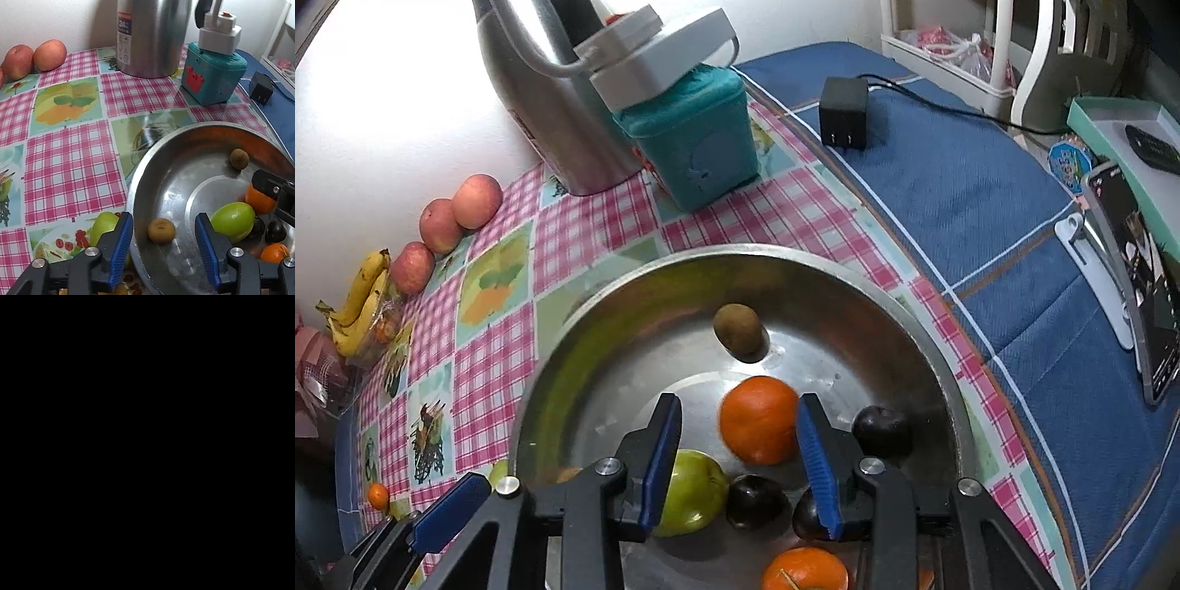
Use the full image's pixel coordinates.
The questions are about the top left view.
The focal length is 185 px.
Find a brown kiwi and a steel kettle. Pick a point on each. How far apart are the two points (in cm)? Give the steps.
Brown kiwi: at (162, 229), depth ≈ 15.8 cm
Steel kettle: at (156, 17), depth ≈ 20.9 cm
Gap across the image ≈ 28.2 cm
Depth gap = 20.9 − 15.8 = 5.1 cm
Straight-line distance = √(gap across the image² + depth gap²) = √(28.2² + 5.1²) = 28.7 cm
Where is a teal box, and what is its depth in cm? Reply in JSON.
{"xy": [213, 77], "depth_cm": 22.9}
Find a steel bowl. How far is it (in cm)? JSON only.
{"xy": [147, 167], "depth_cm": 17.7}
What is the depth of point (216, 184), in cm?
21.5
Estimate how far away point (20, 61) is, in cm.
24.3
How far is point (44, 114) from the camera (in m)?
0.230
